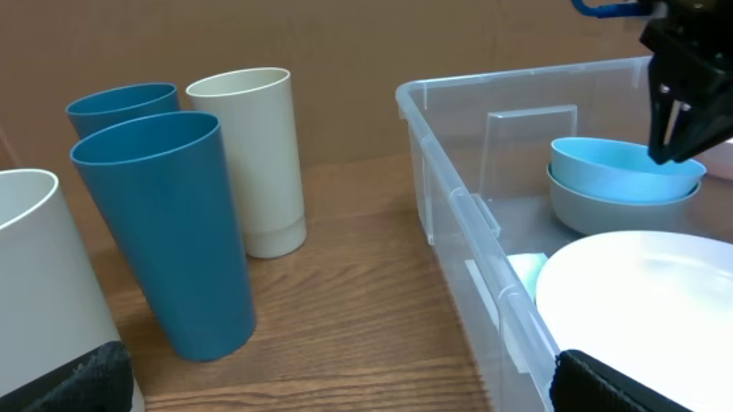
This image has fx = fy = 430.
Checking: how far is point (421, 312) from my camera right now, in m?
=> 0.343 meters or so.
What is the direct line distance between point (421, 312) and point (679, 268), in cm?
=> Estimated: 18.9 centimeters.
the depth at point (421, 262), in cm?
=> 39.9 centimeters from the camera.
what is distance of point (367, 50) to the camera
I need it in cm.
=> 55.4 centimeters or so.
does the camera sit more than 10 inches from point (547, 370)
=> no
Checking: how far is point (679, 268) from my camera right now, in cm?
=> Depth: 31.9 centimeters.
